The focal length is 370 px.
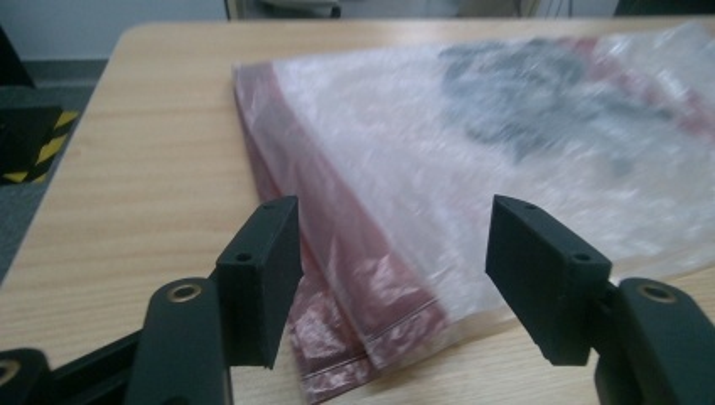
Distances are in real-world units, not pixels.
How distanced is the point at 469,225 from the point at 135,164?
0.579 feet

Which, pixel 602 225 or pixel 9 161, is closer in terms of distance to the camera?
pixel 602 225

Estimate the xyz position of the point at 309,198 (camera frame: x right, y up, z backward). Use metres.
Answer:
(-0.023, 0.002, -0.173)

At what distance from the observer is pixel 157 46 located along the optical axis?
28.4cm

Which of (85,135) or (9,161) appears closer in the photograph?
(85,135)

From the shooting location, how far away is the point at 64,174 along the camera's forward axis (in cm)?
18.4

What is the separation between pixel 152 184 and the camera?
0.605 feet

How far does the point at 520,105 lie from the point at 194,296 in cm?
26.3

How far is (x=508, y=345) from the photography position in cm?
14.3

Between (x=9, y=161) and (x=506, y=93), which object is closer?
(x=506, y=93)

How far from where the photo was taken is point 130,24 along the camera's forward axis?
1179 millimetres

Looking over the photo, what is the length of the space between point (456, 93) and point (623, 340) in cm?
23.4

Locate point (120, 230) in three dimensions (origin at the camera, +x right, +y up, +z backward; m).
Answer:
(-0.108, -0.013, -0.165)

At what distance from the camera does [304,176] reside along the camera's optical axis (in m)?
0.18

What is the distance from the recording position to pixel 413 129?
23.5cm

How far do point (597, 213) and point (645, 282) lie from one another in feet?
0.49

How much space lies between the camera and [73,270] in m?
0.15
